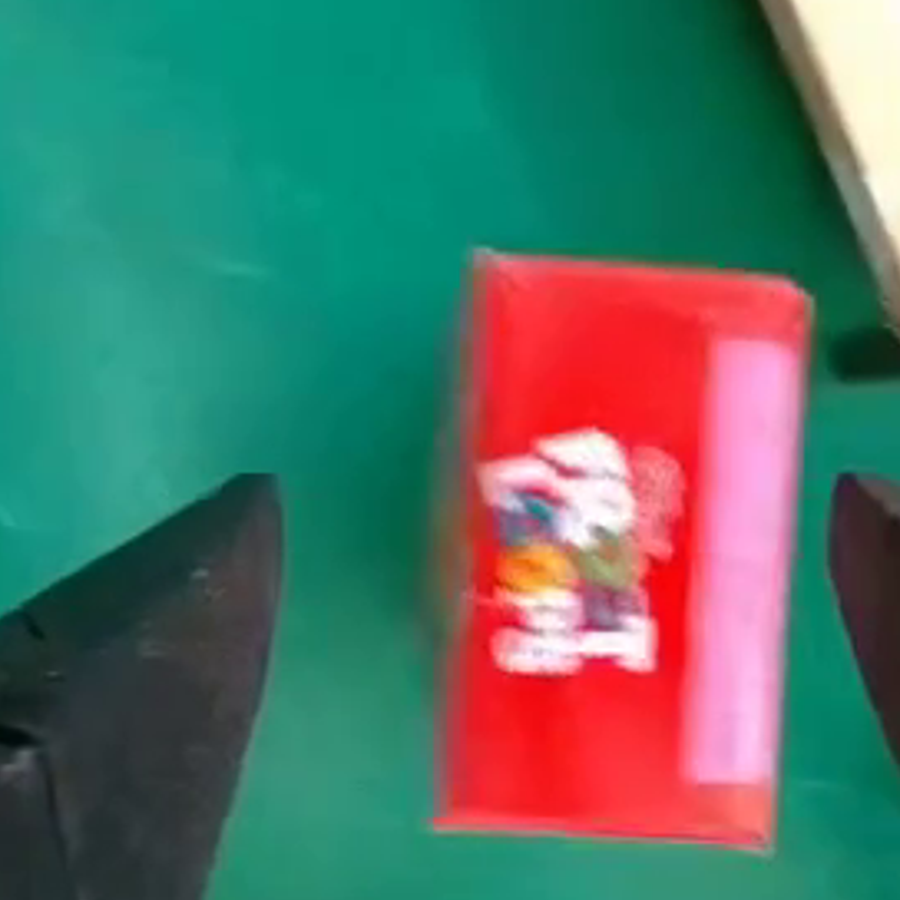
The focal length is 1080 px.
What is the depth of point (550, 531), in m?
0.13
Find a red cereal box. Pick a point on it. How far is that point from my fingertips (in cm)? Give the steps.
Where the fingertips would meet: pixel (583, 531), depth ≈ 10.9 cm
Red cereal box: pixel (623, 540), depth ≈ 13.0 cm
Forward = object depth - fingertip depth = 13.0 - 10.9 = 2.1 cm
Right of the fingertips ≈ 0.7 cm
Down from the fingertips ≈ 0.5 cm
Total distance = √(forward² + right² + down²) = √(2.1² + 0.7² + 0.5²) = 2.3 cm
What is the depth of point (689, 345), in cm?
13.4
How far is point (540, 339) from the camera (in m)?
0.13
